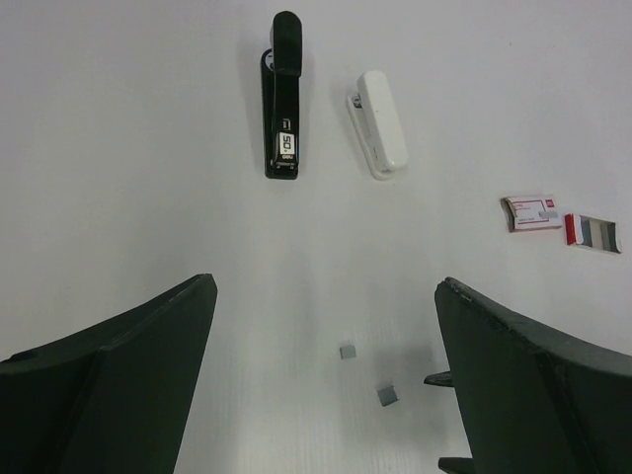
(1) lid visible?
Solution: No.
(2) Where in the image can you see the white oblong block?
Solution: x=380, y=123
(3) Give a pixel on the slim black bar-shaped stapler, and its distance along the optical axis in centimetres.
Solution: x=282, y=99, 35.5 centimetres
